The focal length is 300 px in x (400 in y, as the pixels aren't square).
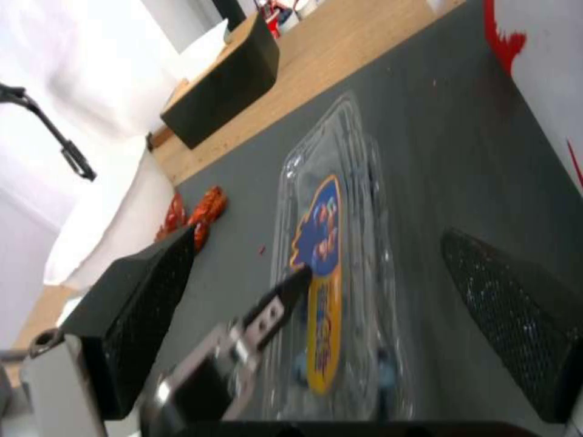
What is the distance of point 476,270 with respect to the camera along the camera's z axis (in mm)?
96

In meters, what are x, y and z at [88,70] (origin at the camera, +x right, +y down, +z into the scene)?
(-0.508, -0.278, 0.721)

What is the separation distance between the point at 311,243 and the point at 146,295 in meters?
0.182

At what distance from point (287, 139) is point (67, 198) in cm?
103.3

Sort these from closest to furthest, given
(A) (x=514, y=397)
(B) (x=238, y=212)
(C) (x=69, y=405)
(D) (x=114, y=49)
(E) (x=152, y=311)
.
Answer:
(C) (x=69, y=405), (E) (x=152, y=311), (A) (x=514, y=397), (B) (x=238, y=212), (D) (x=114, y=49)

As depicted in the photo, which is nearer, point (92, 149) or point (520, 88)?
point (520, 88)

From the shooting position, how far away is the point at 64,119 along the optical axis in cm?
83.1

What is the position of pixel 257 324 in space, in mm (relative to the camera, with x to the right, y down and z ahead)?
(-23, 51, 189)

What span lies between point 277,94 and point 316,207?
283 mm

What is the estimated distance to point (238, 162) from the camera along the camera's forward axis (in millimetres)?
472

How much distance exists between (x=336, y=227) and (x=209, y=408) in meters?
0.138

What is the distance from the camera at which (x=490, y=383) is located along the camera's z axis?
0.550ft

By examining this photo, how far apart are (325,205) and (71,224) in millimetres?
527

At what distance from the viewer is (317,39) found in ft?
1.686

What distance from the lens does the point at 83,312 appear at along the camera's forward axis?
0.246 feet

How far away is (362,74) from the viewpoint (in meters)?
0.384

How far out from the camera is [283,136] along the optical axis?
0.428 m

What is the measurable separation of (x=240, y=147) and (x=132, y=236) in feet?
0.644

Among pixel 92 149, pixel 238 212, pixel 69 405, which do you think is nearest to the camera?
pixel 69 405

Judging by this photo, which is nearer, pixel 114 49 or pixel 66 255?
pixel 66 255

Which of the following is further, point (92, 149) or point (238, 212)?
point (92, 149)

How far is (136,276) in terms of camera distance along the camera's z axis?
86mm

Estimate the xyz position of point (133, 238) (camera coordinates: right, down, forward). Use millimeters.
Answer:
(-241, 22, 439)
